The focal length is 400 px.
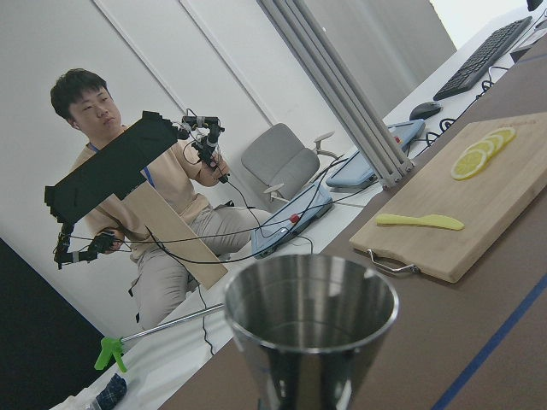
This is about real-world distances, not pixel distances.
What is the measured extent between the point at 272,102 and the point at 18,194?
5.393 feet

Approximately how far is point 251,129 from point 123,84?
33.13 inches

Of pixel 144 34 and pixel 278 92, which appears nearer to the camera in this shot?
pixel 144 34

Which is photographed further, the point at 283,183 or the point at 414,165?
the point at 283,183

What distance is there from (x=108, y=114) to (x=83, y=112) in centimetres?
8.4

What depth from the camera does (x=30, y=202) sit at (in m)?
2.224

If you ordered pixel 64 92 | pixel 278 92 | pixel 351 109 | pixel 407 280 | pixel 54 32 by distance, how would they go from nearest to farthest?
pixel 407 280
pixel 351 109
pixel 64 92
pixel 54 32
pixel 278 92

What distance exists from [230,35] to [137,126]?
1.674 metres

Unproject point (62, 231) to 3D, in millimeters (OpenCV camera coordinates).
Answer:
(-666, 78, 1254)

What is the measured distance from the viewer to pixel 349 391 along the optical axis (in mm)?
241

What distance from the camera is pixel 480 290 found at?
0.430m

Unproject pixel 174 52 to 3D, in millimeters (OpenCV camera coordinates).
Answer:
(-618, -966, 2480)

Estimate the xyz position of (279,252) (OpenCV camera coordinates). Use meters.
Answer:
(0.015, 0.133, 1.167)

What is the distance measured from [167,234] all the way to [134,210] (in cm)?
12.2

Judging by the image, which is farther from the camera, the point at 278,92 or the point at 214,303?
the point at 278,92

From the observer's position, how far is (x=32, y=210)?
2229 mm

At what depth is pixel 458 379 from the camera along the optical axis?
36.5cm

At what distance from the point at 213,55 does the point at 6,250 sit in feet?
5.470

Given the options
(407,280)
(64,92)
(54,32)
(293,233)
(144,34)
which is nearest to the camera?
(407,280)

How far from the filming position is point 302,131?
2850 millimetres

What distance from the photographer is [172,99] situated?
8.157 ft

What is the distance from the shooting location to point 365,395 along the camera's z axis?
41.8cm

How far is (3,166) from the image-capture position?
2.166 metres
